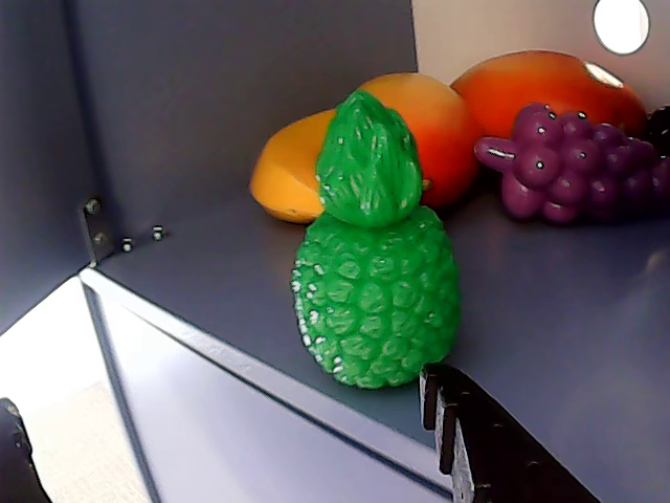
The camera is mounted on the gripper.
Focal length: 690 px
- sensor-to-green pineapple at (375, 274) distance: 15 centimetres
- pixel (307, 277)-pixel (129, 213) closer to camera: pixel (307, 277)
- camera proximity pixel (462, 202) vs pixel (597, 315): pixel (597, 315)
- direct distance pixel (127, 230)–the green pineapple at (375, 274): 20 centimetres
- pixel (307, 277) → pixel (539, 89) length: 17 centimetres
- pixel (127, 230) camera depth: 32 centimetres
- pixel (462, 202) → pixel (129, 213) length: 15 centimetres
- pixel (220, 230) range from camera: 32 centimetres
